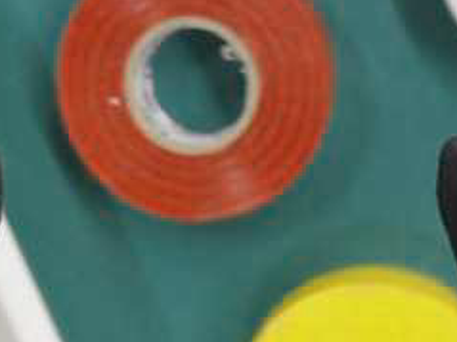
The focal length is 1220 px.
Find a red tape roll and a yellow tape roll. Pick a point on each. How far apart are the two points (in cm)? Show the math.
Red tape roll: at (176, 172), depth ≈ 32.8 cm
Yellow tape roll: at (385, 316), depth ≈ 32.3 cm
Offset in the image plane ≈ 6.7 cm
Depth offset = 32.8 − 32.3 = 0.5 cm
Total distance = √(offset in the image plane² + depth offset²) = √(6.7² + 0.5²) = 6.7 cm
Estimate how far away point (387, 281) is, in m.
0.33
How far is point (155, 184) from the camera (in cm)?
33.0
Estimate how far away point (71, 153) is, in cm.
35.1
